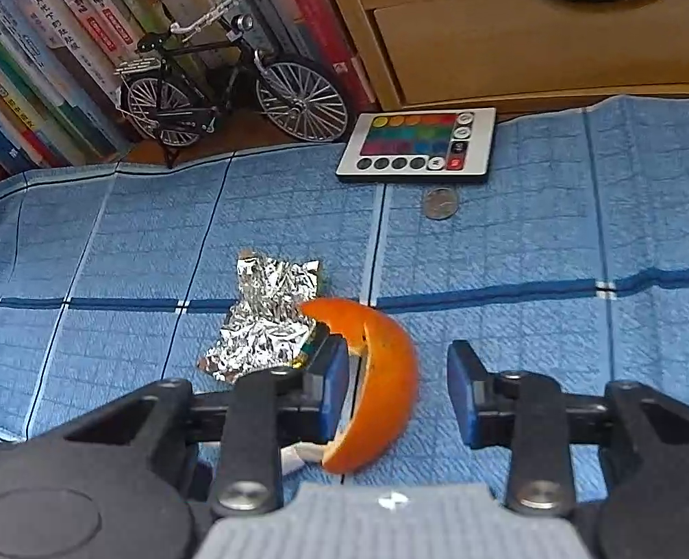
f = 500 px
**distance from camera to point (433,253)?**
The depth is 24.0cm.

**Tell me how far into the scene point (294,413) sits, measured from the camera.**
It's roughly 9.2cm from the lens.

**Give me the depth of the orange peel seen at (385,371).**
19.4cm or so.

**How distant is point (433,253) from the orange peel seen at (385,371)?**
Just about 7.1cm.

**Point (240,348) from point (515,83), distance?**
They're about 19.8cm apart.

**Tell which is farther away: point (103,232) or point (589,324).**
That's point (103,232).

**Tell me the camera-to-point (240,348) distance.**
About 24.2cm.

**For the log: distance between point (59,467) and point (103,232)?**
It's about 31.6cm.

